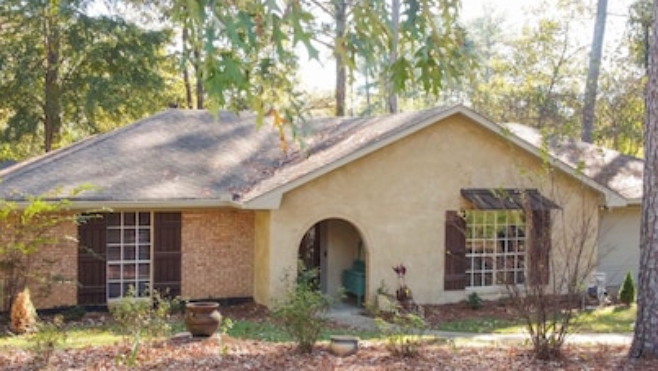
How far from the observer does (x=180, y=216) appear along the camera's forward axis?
1501 cm

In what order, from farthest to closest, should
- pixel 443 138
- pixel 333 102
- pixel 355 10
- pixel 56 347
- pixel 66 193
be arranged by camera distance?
pixel 333 102
pixel 443 138
pixel 66 193
pixel 56 347
pixel 355 10

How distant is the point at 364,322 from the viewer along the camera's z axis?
45.8 ft

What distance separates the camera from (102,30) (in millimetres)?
23878

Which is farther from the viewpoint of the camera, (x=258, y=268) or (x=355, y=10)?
(x=258, y=268)

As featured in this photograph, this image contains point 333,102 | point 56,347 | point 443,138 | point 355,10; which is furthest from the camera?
point 333,102

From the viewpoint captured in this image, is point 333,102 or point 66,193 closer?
point 66,193

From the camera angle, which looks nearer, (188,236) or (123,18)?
(188,236)

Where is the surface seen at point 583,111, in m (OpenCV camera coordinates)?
(9.63, -2.77, 26.76)

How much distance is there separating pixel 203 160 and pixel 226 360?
7.77 meters

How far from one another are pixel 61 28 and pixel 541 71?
732 inches

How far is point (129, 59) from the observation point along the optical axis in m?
24.2

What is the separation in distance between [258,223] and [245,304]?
179 cm

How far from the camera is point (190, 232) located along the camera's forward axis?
15.1 m

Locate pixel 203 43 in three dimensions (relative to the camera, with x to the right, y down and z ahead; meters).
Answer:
(-0.81, -0.91, 4.59)

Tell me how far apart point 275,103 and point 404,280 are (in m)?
10.5

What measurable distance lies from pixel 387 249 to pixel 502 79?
17.8m

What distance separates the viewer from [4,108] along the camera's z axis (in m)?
24.7

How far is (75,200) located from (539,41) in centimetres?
2150

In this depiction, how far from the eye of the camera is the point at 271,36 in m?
4.81

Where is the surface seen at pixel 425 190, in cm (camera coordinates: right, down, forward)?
(215, 11, 1575)

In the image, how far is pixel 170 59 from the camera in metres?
26.3

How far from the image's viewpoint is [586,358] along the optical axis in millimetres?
10146
